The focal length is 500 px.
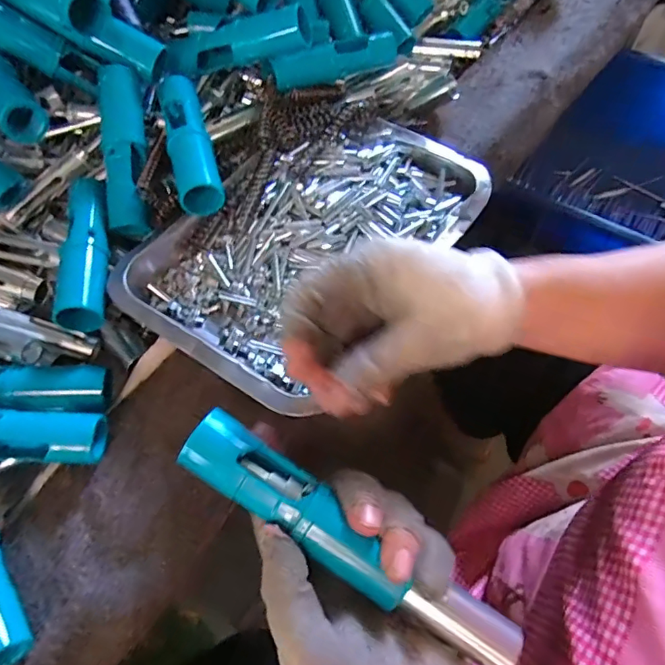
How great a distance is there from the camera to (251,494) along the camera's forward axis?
22.9 cm

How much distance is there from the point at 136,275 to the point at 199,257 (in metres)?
0.05

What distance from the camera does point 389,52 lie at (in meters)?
0.45

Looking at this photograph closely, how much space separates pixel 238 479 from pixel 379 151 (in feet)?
0.93

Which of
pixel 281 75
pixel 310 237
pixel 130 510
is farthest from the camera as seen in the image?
pixel 281 75

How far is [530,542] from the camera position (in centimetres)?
42.5

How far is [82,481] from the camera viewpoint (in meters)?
0.30

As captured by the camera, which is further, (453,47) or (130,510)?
(453,47)

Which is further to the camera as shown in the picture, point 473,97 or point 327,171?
point 473,97

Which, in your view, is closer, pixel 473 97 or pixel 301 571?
pixel 301 571

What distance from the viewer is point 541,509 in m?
0.47

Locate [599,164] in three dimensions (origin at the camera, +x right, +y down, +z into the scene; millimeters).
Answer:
(433, -272, 812)

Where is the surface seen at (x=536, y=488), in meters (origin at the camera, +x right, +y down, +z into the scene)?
(0.195, 0.149, 0.477)

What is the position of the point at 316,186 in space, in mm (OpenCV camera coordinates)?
(-12, -109, 374)

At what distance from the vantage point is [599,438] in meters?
0.46

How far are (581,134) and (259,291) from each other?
679 mm

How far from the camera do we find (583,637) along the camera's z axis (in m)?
0.23

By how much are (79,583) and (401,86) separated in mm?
460

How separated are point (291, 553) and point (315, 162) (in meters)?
0.28

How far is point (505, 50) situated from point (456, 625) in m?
0.52

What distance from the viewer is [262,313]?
34.7cm

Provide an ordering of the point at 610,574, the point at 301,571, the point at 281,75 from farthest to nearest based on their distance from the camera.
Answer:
the point at 281,75 > the point at 610,574 > the point at 301,571

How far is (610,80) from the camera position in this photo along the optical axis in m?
0.72
